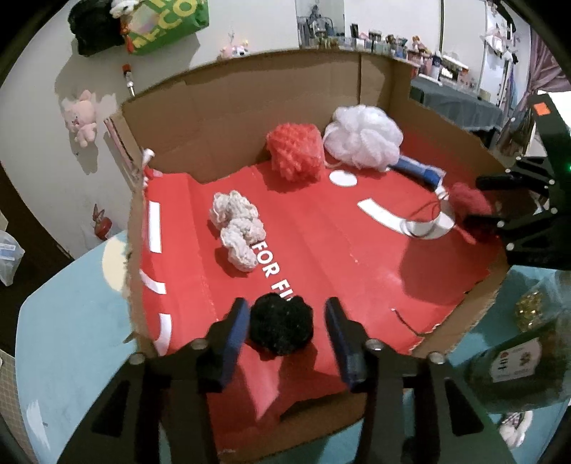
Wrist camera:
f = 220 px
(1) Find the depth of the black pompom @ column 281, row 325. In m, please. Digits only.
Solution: 0.118
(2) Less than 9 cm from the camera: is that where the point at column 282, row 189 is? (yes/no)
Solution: No.
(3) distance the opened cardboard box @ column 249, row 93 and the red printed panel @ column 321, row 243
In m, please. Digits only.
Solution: 0.169
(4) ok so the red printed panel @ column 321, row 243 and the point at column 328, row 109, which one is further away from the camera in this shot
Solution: point at column 328, row 109
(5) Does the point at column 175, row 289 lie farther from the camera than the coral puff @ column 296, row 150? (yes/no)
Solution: No.
